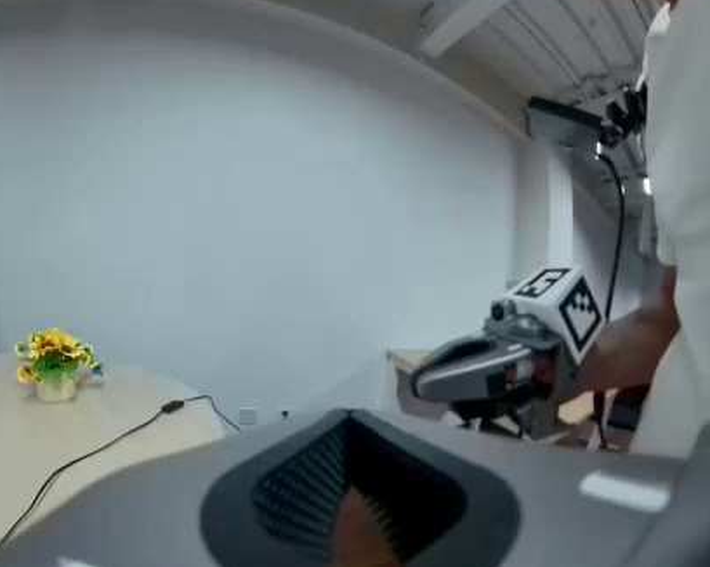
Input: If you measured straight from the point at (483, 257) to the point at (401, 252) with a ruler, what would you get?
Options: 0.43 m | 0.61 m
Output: 0.61 m
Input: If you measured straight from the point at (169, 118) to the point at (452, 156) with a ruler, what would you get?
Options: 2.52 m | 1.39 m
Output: 1.39 m
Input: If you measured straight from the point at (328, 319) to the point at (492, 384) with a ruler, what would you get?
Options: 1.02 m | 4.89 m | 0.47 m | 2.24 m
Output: 1.02 m
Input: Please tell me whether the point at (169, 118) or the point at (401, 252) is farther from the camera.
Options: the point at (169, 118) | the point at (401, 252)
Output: the point at (401, 252)
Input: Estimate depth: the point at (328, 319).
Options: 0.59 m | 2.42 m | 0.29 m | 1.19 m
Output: 1.19 m
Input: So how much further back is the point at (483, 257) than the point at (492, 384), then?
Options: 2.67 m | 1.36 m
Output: 1.36 m
